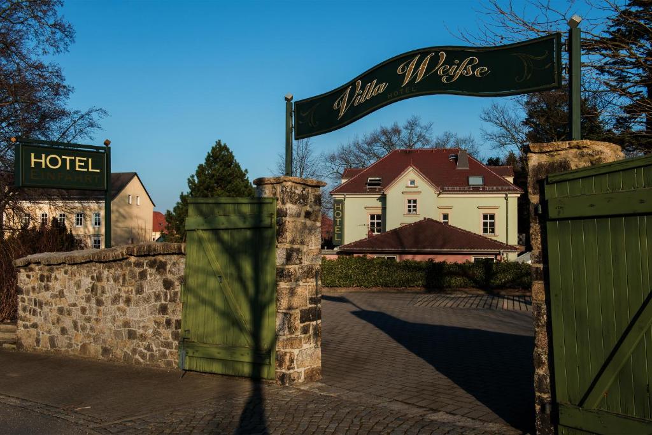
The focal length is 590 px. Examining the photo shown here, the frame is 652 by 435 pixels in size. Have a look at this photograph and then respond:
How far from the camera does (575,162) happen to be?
5406 millimetres

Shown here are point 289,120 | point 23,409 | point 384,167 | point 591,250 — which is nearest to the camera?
point 591,250

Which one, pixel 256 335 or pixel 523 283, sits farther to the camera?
pixel 523 283

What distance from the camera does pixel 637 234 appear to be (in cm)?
440

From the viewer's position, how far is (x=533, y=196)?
552 cm

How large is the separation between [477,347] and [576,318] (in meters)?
6.06

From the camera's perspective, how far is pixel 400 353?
33.0 feet

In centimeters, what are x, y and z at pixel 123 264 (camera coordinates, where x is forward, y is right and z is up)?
(942, -324, -75)

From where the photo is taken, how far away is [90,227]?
188 ft

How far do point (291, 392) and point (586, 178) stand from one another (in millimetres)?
4295

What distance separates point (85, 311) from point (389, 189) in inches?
1409

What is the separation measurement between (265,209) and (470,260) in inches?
1062

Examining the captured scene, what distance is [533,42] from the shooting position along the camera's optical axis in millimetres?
6148

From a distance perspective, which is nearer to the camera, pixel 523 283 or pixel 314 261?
pixel 314 261

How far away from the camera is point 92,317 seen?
1005 centimetres

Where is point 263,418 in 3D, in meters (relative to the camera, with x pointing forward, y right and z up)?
(6.16, -0.66, -2.10)

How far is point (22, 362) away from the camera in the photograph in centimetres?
1038

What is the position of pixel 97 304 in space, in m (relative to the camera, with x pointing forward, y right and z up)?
(9.91, -3.84, -1.46)

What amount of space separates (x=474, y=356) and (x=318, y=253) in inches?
137

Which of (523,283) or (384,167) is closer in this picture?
(523,283)

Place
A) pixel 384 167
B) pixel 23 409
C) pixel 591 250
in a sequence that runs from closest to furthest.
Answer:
pixel 591 250 < pixel 23 409 < pixel 384 167

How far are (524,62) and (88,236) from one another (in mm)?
50184

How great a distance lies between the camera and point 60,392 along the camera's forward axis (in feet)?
25.9
